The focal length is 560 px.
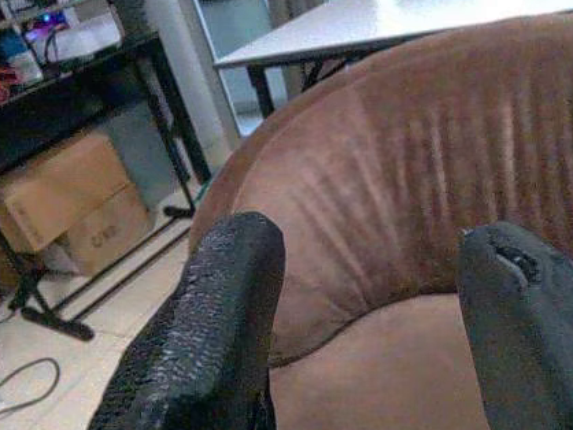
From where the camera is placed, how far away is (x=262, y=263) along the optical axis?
2.93 inches

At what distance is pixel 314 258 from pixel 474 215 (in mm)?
236

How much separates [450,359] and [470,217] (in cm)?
20.4

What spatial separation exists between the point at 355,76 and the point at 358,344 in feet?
1.33

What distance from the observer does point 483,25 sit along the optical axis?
0.81 meters

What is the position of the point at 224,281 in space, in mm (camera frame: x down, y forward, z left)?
(8, 71, 8)

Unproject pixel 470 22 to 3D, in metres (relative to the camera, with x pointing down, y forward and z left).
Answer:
(-0.312, 0.877, -0.299)

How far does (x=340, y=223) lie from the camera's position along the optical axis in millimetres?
818

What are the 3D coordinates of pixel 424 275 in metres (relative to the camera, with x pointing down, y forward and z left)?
(0.094, 0.846, -0.212)

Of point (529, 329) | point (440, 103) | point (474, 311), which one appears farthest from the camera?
point (440, 103)

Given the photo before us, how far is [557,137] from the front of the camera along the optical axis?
702 millimetres

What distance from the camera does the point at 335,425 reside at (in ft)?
2.18

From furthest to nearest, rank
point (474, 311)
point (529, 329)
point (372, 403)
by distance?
point (372, 403), point (474, 311), point (529, 329)

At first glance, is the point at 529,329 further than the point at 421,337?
No

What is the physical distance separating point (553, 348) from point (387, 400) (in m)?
0.65

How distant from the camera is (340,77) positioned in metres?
0.87

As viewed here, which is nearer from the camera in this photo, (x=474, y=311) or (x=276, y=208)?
(x=474, y=311)

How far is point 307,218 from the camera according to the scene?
2.636ft

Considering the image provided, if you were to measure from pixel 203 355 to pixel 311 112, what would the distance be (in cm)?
79.6

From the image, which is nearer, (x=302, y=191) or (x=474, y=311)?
(x=474, y=311)

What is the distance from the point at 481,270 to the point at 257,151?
2.448ft

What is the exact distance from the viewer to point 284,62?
1.12 m

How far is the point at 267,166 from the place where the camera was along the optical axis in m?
0.81
